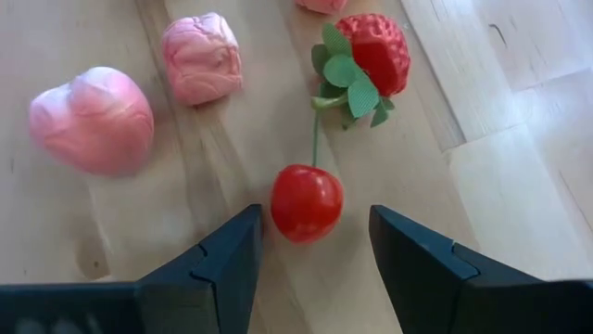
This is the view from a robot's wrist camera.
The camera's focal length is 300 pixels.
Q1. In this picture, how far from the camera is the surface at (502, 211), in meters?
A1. roughly 0.122 m

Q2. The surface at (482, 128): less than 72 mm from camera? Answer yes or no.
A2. no

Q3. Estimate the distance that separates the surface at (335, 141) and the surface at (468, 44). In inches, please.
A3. roughly 3.0 in

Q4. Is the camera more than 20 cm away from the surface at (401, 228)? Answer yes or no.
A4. no

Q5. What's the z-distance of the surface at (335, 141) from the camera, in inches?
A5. roughly 4.7 in

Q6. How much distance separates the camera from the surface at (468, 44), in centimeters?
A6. roughly 13.3 cm

